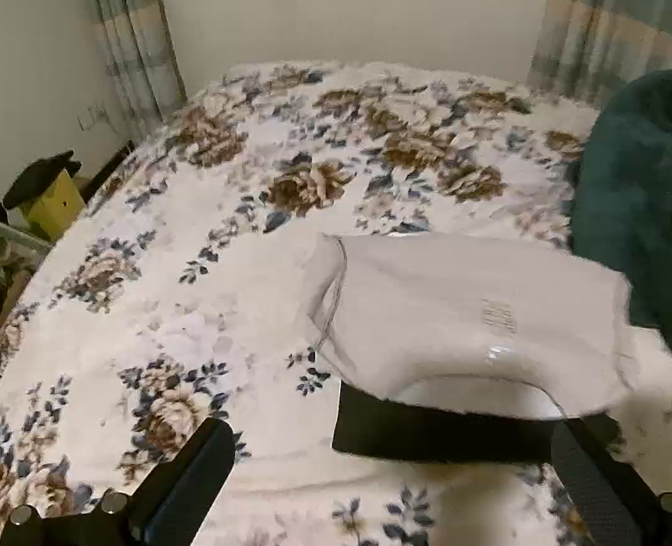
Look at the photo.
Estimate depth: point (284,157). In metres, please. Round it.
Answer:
0.78
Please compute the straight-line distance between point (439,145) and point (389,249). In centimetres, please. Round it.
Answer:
49
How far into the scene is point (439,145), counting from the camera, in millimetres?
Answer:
760
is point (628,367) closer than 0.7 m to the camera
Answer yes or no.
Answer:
Yes.
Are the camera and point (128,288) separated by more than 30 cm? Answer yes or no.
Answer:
Yes.
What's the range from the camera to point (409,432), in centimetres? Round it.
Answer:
35
